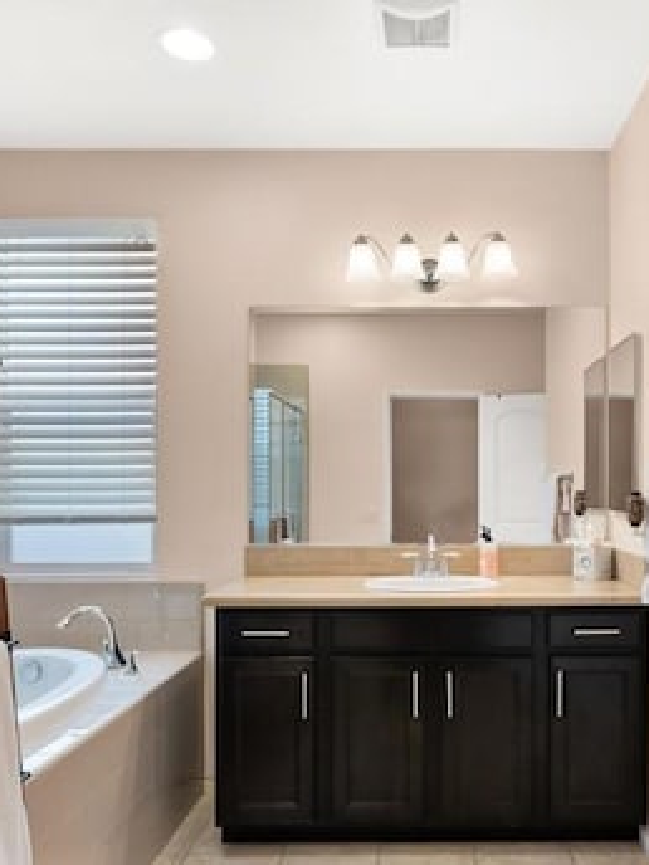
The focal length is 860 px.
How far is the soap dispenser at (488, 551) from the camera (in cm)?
336.5
